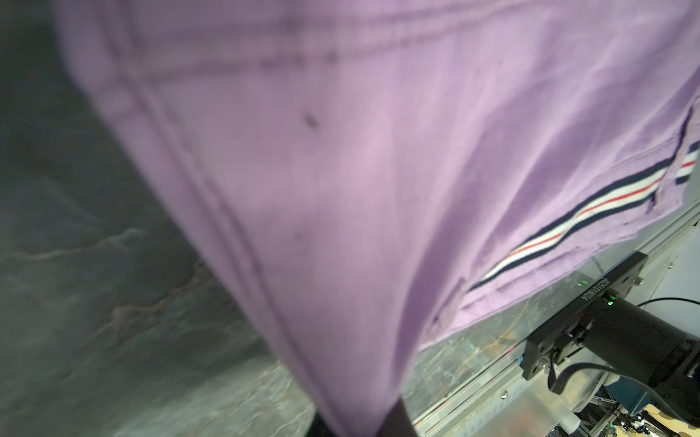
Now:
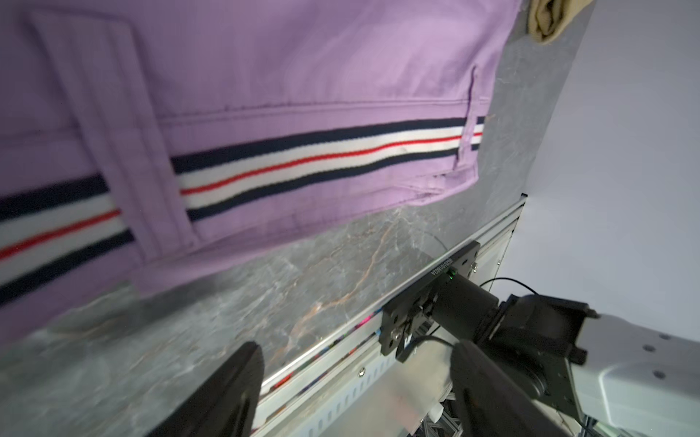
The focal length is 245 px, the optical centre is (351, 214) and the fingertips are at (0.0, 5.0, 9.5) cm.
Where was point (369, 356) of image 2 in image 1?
[511, 380]
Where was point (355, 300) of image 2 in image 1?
[506, 339]
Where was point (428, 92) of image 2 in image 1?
[631, 149]
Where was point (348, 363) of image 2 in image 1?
[491, 386]
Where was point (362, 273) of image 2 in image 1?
[516, 316]
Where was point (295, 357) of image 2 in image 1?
[455, 389]
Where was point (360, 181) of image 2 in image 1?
[546, 256]
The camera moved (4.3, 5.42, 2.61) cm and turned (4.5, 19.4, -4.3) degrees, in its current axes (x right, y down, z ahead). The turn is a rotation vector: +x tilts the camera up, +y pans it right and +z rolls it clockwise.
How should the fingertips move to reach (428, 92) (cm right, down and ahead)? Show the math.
Match in image 1: (631, 149)
Lens distortion: small
Without the rotation = (631, 149) rotated by (-4.5, -19.4, 4.3) degrees = (489, 196)
Parallax in y = 196 − 92 = 104 px
Pixels from centre = 196 − 214 = -18 px
Depth = (focal length × move down − pixels from centre × move ahead) ÷ parallax = (245 × 5.42 − (-18) × 2.61) ÷ 104 = (1327.9 − (-46.98)) ÷ 104 = 1374.88 ÷ 104 = 13.2 cm
Right of the camera ≈ 4.2 cm
Down from the camera ≈ -6.2 cm
Offset = (right, down, depth) − fingertips = (4.2, -6.2, 13.2) − (0.0, 5.0, 9.5) = (4.2, -11.2, 3.7) cm
Between the fingers? no
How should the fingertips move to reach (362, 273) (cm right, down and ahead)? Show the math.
Match in image 1: (516, 316)
Lens distortion: small
Without the rotation = (516, 316) rotated by (-4.5, -19.4, 4.3) degrees = (411, 331)
Parallax in y = 331 − 273 = 58 px
Pixels from centre = 331 − 214 = 117 px
Depth = (focal length × move down − pixels from centre × move ahead) ÷ parallax = (245 × 5.42 − 117 × 2.61) ÷ 58 = (1327.9 − 305.37) ÷ 58 = 1022.53 ÷ 58 = 17.6 cm
Right of the camera ≈ 0.9 cm
Down from the camera ≈ 3.9 cm
Offset = (right, down, depth) − fingertips = (0.9, 3.9, 17.6) − (0.0, 5.0, 9.5) = (0.9, -1.1, 8.1) cm
Between the fingers? no
